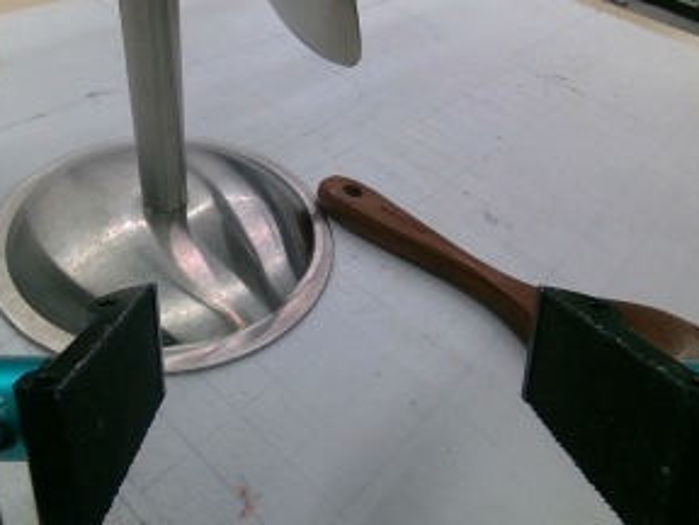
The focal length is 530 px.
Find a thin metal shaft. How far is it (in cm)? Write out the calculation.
Location: (149, 57)
Endpoints: (132, 107), (180, 105)
Size in pixels = √((180 − 132)² + (107 − 105)²) = 48 px
Real size ≈ 1.7 cm
Distance from the camera = focal length × real size ÷ size in pixels = 530 × 1.7 ÷ 48 = 18.8 cm
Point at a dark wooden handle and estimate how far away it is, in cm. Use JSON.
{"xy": [353, 202], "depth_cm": 24.5}
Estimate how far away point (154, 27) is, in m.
0.165
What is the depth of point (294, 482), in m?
0.170
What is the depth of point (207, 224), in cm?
23.9
